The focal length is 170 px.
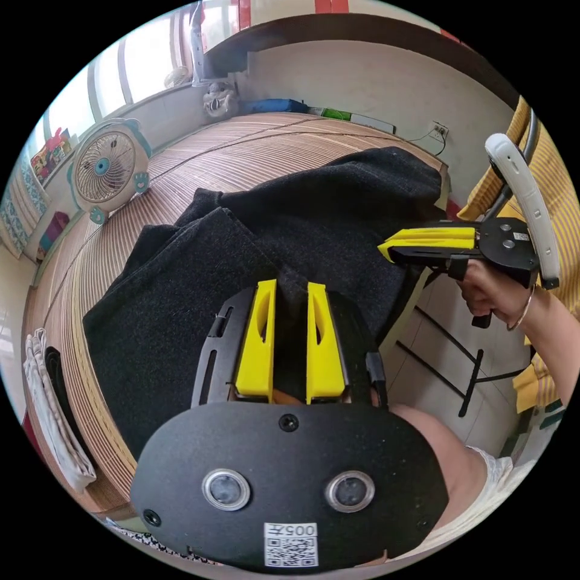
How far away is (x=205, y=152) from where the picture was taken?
48.5cm

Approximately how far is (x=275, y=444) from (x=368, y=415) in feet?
0.110

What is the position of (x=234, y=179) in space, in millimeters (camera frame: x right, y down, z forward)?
(-144, -275, 344)

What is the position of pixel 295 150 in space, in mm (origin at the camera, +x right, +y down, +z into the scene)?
(6, -436, 413)

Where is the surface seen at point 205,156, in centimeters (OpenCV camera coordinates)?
(-32.9, -50.4, 45.9)

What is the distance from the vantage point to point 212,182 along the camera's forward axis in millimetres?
348

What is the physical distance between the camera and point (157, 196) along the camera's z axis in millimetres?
358

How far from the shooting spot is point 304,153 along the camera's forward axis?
1.298 feet

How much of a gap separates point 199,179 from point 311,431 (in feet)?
1.813

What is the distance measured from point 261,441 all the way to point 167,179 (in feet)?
2.311

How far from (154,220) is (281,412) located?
1.517 feet

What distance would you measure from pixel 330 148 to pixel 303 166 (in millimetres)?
190

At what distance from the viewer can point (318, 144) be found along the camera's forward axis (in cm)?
44.1

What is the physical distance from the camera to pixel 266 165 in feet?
1.200

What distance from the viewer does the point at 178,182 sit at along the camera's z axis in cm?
37.7

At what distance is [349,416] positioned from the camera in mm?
48

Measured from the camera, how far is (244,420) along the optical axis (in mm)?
47

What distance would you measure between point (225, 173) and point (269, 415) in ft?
1.674
